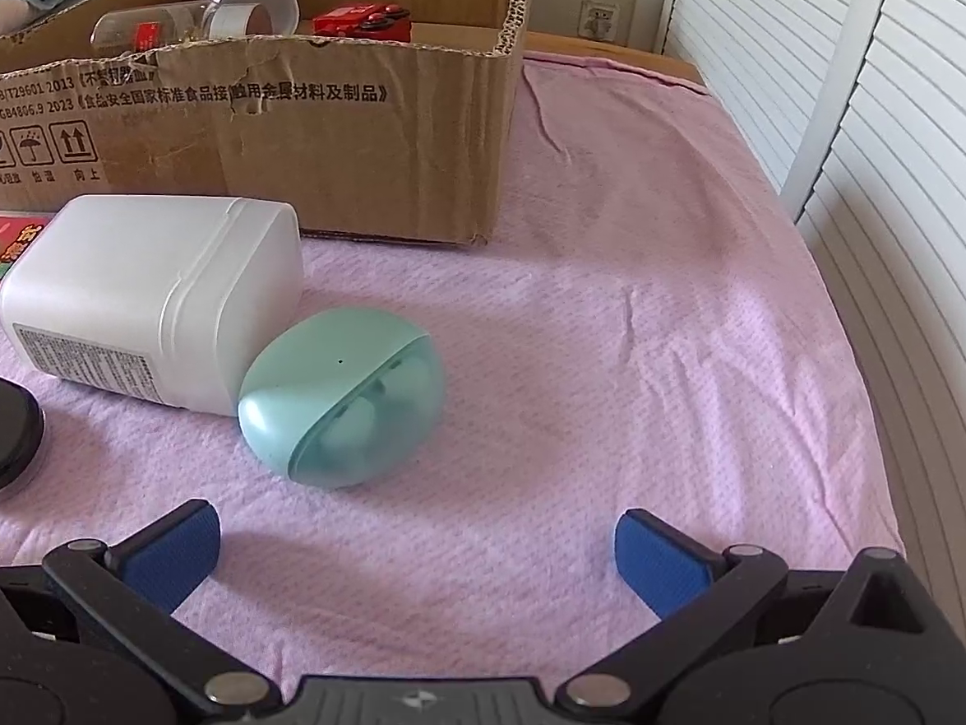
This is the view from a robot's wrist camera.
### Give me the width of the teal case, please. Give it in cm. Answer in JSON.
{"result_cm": 6}

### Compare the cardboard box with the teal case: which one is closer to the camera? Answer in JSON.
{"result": "teal case"}

